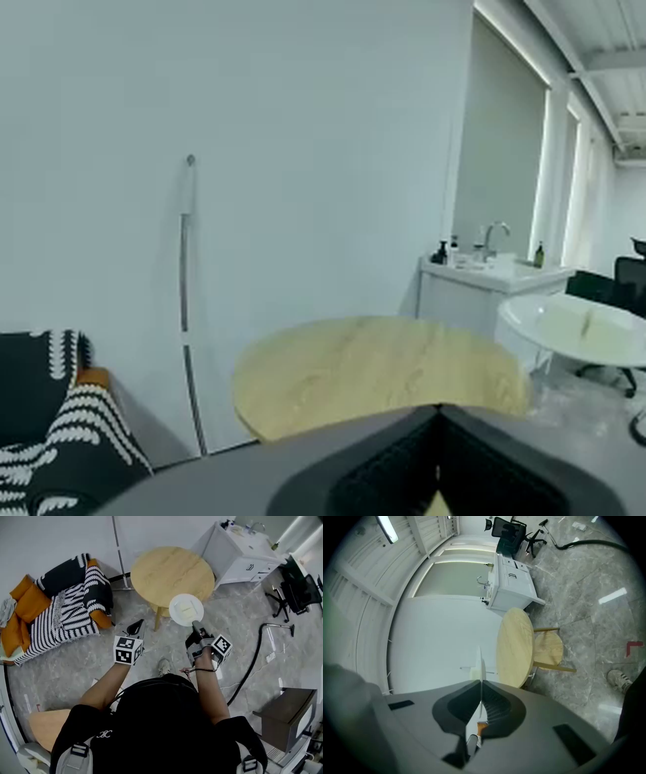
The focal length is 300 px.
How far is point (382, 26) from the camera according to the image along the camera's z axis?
1.103 metres

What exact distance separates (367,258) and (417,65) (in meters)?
0.937

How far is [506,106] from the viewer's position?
176.1 cm

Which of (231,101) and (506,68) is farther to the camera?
(506,68)

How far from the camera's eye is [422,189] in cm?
136.2

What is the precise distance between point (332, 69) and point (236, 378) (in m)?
1.072

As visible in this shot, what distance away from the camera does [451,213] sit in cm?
148.1

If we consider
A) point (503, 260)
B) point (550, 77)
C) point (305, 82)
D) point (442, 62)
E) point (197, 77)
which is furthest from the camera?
point (550, 77)

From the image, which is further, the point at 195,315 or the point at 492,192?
the point at 492,192

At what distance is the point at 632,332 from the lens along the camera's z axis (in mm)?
146

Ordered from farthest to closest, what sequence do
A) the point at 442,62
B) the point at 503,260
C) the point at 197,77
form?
the point at 503,260 → the point at 442,62 → the point at 197,77

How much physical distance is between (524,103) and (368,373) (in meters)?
2.533

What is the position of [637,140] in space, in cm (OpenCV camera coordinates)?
(449.5, -193.5, 263.0)

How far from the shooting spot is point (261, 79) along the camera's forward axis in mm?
965

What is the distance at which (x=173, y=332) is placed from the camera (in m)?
0.980

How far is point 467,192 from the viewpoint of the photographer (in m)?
1.668

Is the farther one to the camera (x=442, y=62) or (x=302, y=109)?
(x=442, y=62)

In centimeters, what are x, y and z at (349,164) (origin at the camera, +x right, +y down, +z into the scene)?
(9.2, -37.3, 116.9)

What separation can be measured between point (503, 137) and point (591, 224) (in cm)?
253.2

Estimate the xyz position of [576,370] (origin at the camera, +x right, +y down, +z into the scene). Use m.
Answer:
(1.761, 0.857, 1.540)

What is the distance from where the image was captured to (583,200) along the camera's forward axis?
8.927 feet

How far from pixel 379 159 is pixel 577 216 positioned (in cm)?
319.7

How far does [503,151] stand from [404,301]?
4.559 ft
